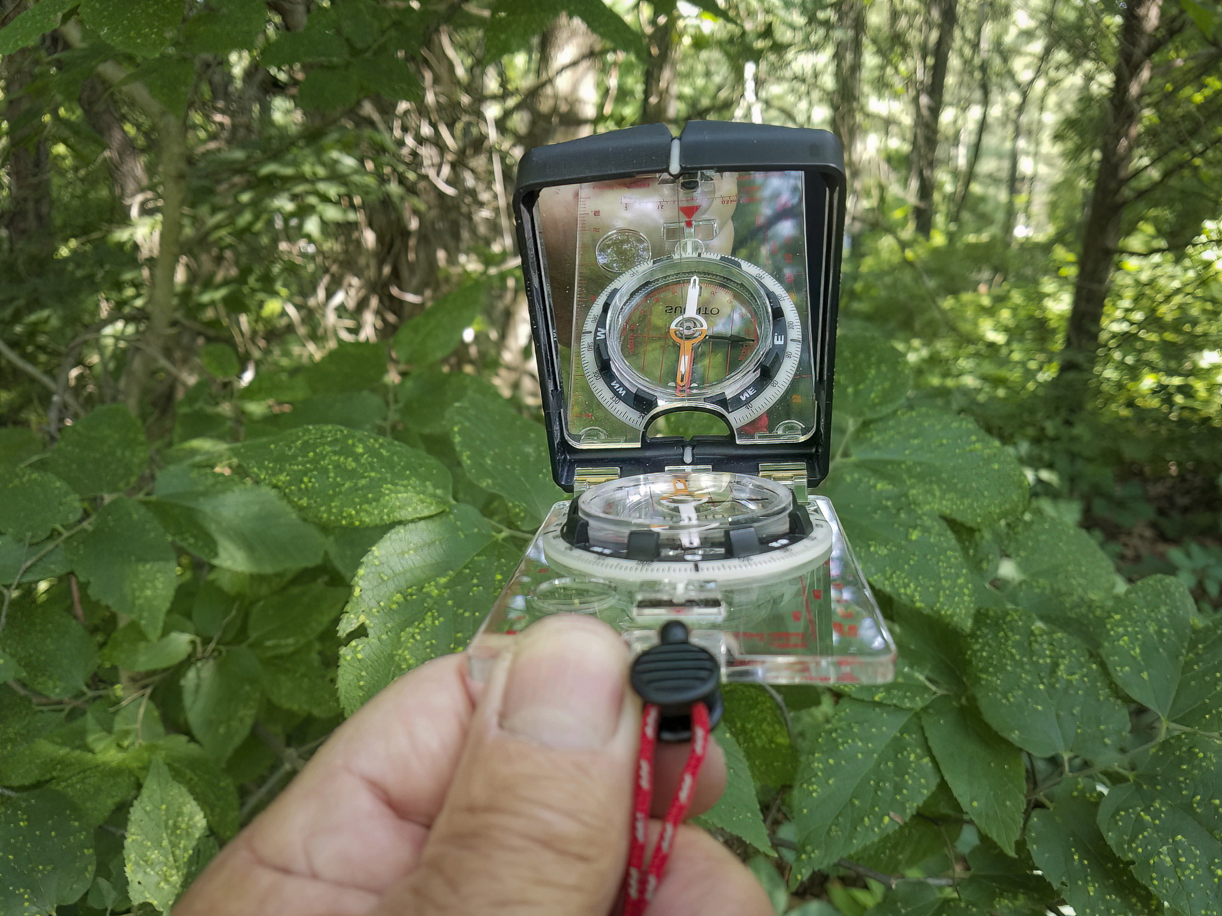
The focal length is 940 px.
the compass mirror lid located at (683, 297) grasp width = 6.3 centimeters
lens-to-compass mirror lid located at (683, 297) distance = 19.4 centimeters
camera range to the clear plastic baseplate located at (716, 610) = 14.7 centimeters
